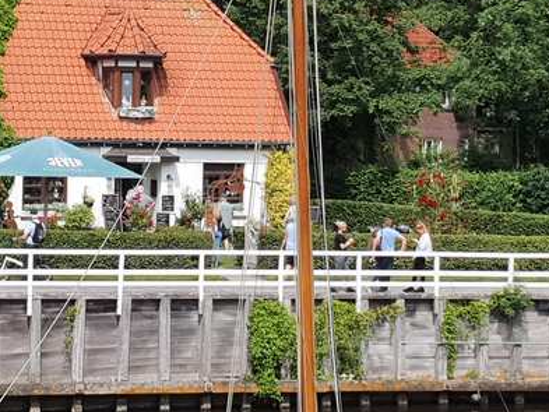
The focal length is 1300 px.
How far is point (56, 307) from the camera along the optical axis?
2466 cm

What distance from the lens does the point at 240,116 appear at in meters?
39.6

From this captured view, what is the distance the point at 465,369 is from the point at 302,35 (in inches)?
521

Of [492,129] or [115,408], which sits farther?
[492,129]

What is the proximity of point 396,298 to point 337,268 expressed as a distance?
168 centimetres

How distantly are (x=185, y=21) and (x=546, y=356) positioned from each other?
62.6 ft

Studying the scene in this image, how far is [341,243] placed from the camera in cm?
3006

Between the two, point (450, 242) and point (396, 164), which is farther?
point (396, 164)

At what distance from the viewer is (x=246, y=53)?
135 ft

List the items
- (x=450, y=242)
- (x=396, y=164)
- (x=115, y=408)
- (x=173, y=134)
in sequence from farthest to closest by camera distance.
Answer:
(x=396, y=164)
(x=173, y=134)
(x=450, y=242)
(x=115, y=408)

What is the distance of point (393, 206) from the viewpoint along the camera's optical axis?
40.6m

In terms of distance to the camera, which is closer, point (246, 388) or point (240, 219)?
point (246, 388)

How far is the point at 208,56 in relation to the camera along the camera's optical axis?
134ft

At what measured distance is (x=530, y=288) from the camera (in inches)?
1091

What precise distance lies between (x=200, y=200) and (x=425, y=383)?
12.9m

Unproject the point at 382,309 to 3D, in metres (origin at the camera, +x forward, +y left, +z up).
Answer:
(26.32, -2.14, -2.06)

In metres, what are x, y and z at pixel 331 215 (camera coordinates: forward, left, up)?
(41.84, -1.82, -0.31)

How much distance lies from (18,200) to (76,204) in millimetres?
1772

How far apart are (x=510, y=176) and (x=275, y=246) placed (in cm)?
1626

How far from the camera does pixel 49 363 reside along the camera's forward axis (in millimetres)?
24611

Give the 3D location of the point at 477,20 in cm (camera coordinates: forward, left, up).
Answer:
(4728, -730, 671)

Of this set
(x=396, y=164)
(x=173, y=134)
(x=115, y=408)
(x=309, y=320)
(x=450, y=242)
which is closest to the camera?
(x=309, y=320)

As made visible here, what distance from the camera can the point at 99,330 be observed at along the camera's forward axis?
24.8 m
